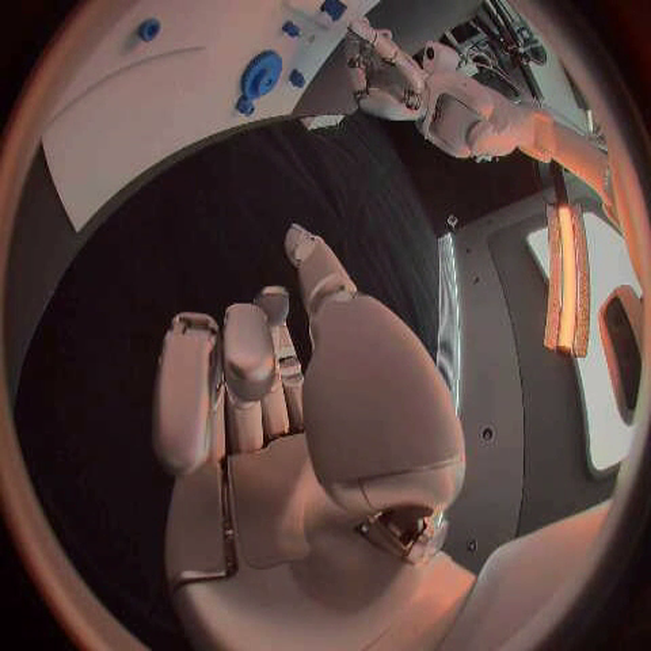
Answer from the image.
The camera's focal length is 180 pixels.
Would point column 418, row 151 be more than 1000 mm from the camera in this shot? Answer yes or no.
yes
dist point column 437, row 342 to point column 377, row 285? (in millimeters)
1106 mm
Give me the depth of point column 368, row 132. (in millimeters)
1440 mm
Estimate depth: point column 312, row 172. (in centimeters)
84.1 cm
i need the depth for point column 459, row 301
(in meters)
1.775 m
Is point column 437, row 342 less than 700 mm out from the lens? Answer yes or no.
no
